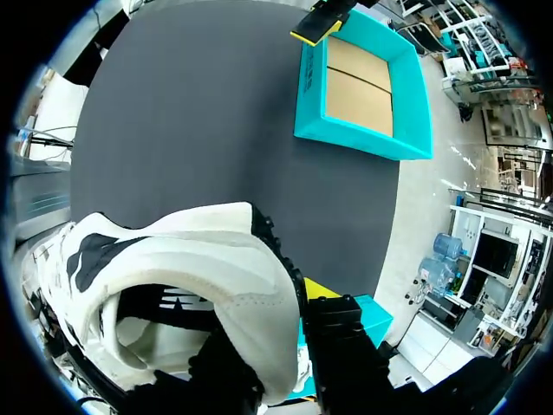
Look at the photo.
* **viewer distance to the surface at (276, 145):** 14.4 inches.
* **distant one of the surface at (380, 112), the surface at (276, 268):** The surface at (380, 112).
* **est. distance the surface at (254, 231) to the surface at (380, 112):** 19.4 inches.
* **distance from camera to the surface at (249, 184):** 14.5 inches.
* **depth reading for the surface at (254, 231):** 4.3 inches.
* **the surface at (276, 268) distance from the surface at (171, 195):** 13.6 inches.
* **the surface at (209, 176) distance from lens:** 13.8 inches.
